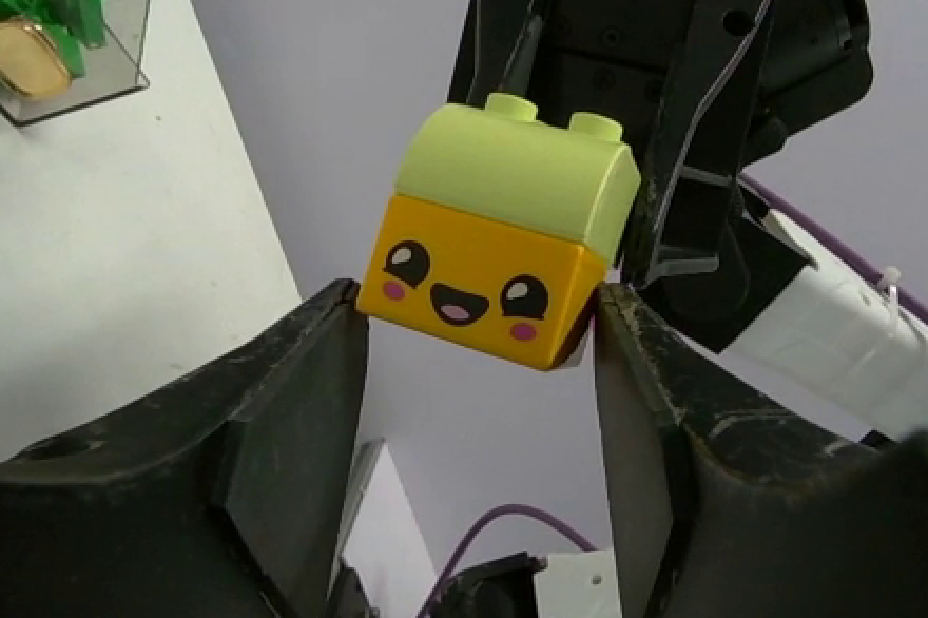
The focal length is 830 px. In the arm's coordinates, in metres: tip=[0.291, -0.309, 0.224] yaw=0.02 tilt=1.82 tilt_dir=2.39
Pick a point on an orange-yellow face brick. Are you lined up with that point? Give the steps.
Orange-yellow face brick: pixel (496, 290)
Going straight down, the gripper lands: left of the picture
Offset right in the picture ~ -0.003 m
Offset up in the picture ~ -0.024 m
Picture right, in the arm's axes = (cos(yaw), sin(yaw)) = (cos(0.02), sin(0.02)) = (1.000, 0.020)
Picture up, in the arm's axes = (-sin(yaw), cos(yaw)) = (-0.020, 1.000)
Move = offset right * picture right + offset up * picture up = -0.003 * (1.000, 0.020) + (-0.024) * (-0.020, 1.000) = (-0.003, -0.024) m
Goal = tip + move = (0.291, -0.309) + (-0.003, -0.024) = (0.288, -0.333) m
Distance to move = sqrt((-0.003)**2 + (-0.024)**2) = 0.024 m
Lined up (within 0.02 m)? 0.024 >= 0.02, so no
